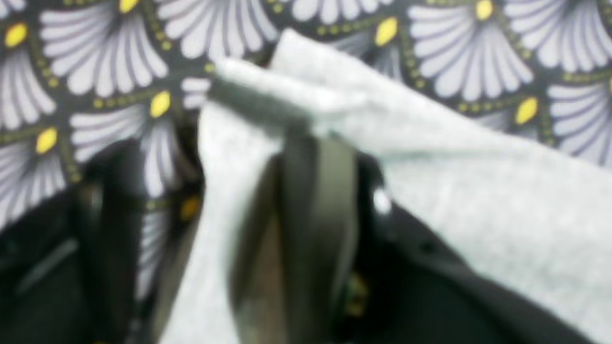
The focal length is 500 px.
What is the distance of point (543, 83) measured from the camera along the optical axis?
0.456ft

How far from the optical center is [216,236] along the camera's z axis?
0.12 metres

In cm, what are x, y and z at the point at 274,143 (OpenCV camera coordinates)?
(-0.8, -0.7, 12.1)

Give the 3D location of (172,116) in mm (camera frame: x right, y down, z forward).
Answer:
(-33, -14, 119)

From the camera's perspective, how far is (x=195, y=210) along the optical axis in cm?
11.8

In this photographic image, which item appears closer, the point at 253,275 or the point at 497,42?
the point at 253,275

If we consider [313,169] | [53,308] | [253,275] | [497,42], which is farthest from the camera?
[497,42]

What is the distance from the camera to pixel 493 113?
5.34 inches

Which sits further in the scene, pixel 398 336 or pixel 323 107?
pixel 323 107

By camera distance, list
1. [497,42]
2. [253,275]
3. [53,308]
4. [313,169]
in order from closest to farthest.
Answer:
[53,308]
[313,169]
[253,275]
[497,42]

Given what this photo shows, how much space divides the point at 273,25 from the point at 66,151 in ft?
0.20

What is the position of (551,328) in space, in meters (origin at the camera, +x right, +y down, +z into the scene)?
(0.031, 0.020, 0.069)

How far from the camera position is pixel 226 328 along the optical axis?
11.4cm

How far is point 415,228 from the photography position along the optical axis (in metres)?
0.09

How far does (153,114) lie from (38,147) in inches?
1.14

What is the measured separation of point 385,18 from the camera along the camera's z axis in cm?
13.2

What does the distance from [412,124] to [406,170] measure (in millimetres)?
12

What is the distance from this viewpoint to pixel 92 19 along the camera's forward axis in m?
0.12

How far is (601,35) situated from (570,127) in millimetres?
25

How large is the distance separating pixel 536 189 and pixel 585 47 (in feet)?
0.13

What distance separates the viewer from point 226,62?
12.1 cm

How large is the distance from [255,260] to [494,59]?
0.08 m

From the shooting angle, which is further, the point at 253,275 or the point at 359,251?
the point at 253,275
